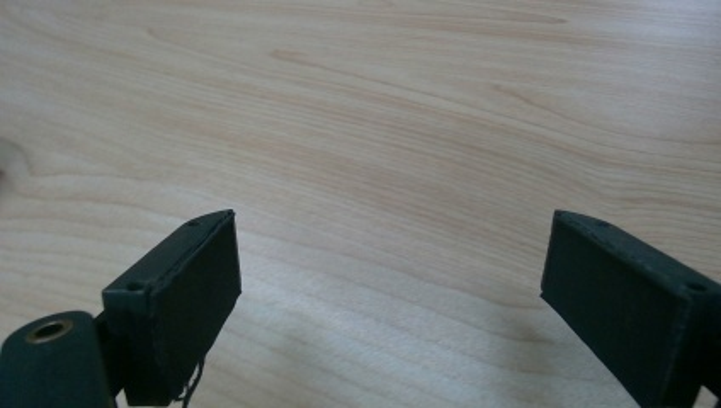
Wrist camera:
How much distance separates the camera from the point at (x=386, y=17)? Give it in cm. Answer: 20.6 cm
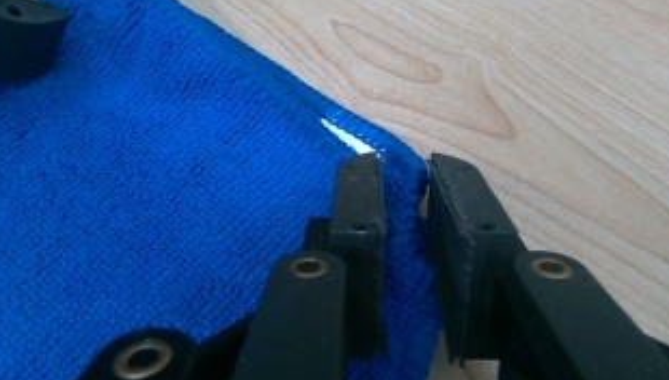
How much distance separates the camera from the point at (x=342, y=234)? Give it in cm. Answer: 7.1 cm
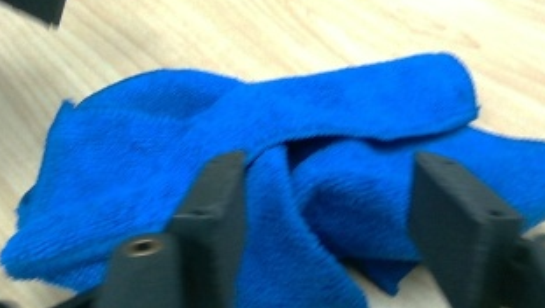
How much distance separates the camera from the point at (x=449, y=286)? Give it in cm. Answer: 7.5 cm
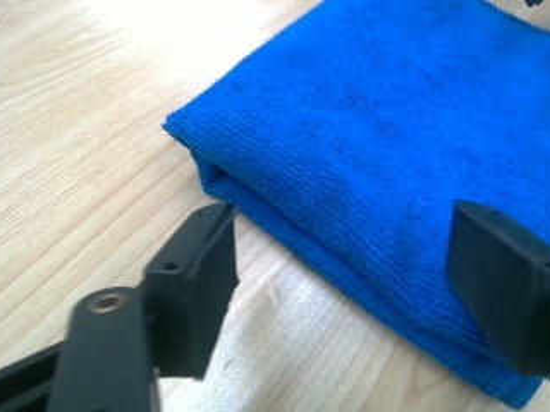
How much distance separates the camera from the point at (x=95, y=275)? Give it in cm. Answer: 14.2 cm
